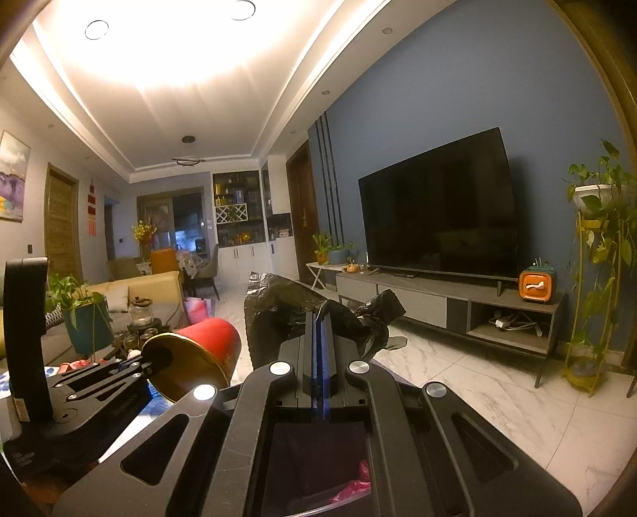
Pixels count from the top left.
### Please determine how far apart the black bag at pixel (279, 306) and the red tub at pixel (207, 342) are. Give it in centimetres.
8.3

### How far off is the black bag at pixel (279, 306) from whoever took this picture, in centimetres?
13.5

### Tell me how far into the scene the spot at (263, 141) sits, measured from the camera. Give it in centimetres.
393.7

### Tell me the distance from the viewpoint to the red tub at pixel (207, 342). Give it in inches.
6.7

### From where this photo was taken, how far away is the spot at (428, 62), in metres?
1.261

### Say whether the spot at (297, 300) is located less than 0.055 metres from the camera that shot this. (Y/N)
N.

